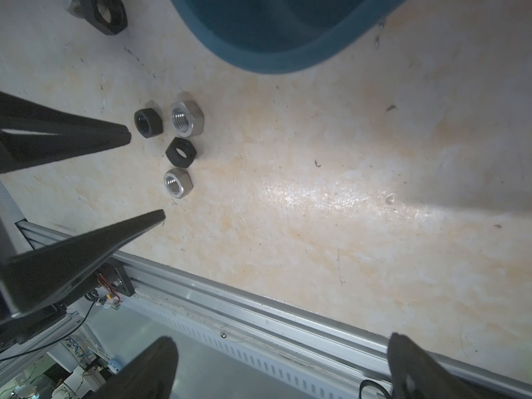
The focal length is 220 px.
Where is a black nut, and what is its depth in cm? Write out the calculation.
Location: (180, 144)
Edge pixels: (173, 164), (189, 141)
Size in the image = √((189 - 173)² + (164 - 141)²) = 28 px
Actual size ≈ 2.2 cm
Distance from the camera = focal length × actual size / size in the image = 220 × 2.2 / 28 = 17.3 cm
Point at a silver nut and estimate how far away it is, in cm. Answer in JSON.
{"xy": [186, 115], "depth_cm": 17.3}
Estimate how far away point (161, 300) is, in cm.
35.6
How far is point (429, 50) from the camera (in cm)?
10.3
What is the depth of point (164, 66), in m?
0.171
